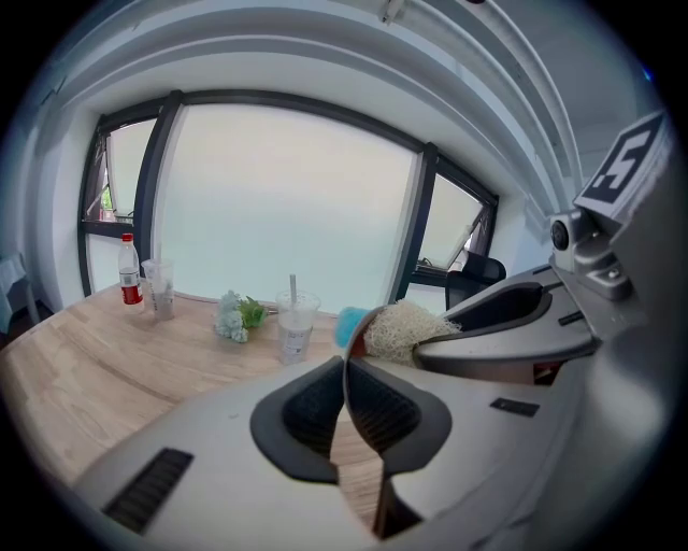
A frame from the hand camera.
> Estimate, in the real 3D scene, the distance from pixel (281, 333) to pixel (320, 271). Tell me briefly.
The direct distance between pixel (281, 333) and pixel (320, 271) works out to 639 mm.
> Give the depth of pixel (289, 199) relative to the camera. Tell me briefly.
Pixel (289, 199) appears at a camera distance of 780 mm.
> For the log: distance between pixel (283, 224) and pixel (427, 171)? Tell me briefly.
The 3D distance between pixel (283, 224) and pixel (427, 171) comes to 918 mm.
